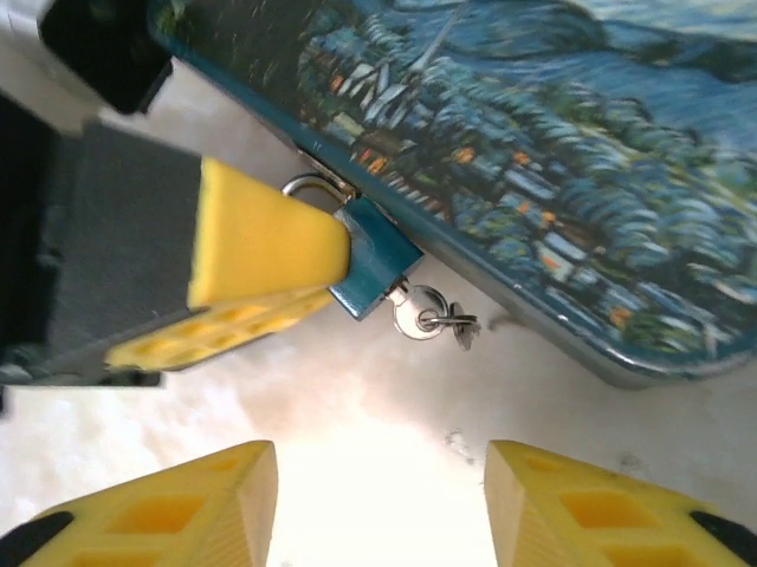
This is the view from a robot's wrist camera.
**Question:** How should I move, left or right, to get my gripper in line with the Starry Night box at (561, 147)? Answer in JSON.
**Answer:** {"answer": "right"}

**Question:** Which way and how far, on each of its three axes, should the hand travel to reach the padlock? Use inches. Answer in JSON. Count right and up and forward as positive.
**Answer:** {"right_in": 0.0, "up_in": 1.1, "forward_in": 1.6}

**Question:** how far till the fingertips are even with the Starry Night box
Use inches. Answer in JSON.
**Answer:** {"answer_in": 0.6}

